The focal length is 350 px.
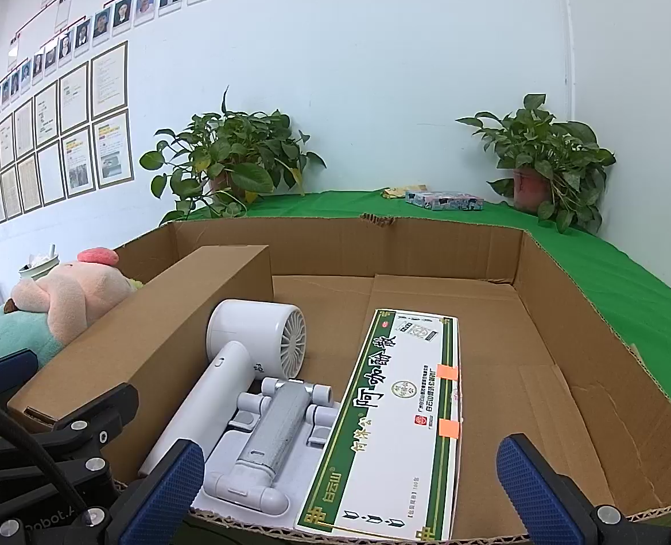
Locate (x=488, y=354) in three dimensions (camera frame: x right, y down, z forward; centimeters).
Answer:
(14.1, 7.2, 30.1)

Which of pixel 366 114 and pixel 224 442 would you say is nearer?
pixel 224 442

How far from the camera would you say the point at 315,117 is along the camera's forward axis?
4.069ft

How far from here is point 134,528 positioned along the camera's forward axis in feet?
0.175

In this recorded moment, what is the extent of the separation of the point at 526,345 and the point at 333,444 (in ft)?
0.765

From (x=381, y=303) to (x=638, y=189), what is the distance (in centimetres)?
81.2

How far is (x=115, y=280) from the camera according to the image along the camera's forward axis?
0.265 metres

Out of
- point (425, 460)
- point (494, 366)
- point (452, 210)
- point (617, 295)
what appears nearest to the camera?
point (425, 460)

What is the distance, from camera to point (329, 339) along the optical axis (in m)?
0.336

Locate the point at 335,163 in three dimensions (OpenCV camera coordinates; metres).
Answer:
(-0.002, -0.408, 1.285)

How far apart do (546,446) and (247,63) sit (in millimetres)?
1483

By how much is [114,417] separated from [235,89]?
1.436 m

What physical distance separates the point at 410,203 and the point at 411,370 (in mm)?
890

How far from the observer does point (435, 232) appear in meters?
0.437

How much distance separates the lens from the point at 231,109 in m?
1.290

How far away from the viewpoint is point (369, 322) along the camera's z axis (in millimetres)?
358

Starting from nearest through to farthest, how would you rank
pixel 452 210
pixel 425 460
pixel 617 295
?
pixel 425 460 → pixel 617 295 → pixel 452 210

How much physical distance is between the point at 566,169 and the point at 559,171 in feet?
0.069

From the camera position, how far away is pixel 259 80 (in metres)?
1.226

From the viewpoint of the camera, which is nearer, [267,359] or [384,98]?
[267,359]

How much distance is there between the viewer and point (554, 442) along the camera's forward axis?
0.195m

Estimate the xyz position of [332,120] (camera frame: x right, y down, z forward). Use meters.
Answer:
(-0.014, -0.564, 1.231)

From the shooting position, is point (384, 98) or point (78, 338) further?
point (384, 98)
